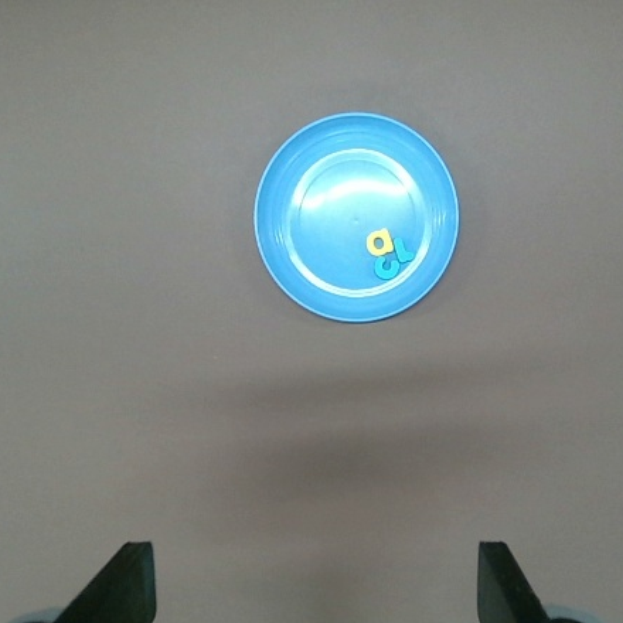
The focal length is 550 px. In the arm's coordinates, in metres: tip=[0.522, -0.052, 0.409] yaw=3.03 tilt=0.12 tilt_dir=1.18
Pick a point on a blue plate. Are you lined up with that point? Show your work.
Blue plate: pixel (356, 208)
Spot straight below the gripper: (356, 324)
Error right in the image ≈ 0.002 m
Error up in the image ≈ 0.117 m
Image right, in the arm's axes = (cos(yaw), sin(yaw)) = (cos(3.03), sin(3.03)) = (-0.994, 0.111)
Image up, in the arm's axes = (-sin(yaw), cos(yaw)) = (-0.111, -0.994)
Move = error right × image right + error up × image up = 0.002 × (-0.994, 0.111) + 0.117 × (-0.111, -0.994) = (-0.015, -0.116) m
Goal = tip + move = (0.522, -0.052) + (-0.015, -0.116) = (0.507, -0.168) m
Length of the move = √((-0.015)² + (-0.116)²) = 0.117 m
Lined up (within 0.02 m)? 0.117 ≥ 0.02, so no
